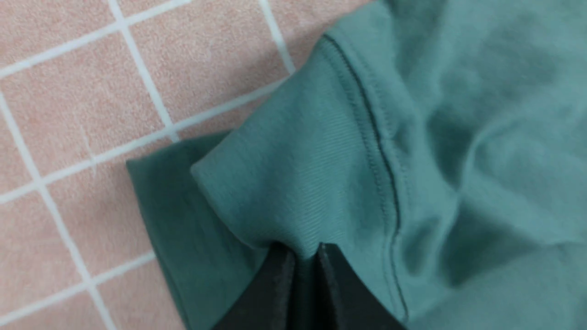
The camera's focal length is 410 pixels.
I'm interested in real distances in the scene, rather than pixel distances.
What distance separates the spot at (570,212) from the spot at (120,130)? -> Approximately 0.17 meters
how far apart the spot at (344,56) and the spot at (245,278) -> Approximately 0.08 meters
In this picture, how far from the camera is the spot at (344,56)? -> Approximately 0.13 meters
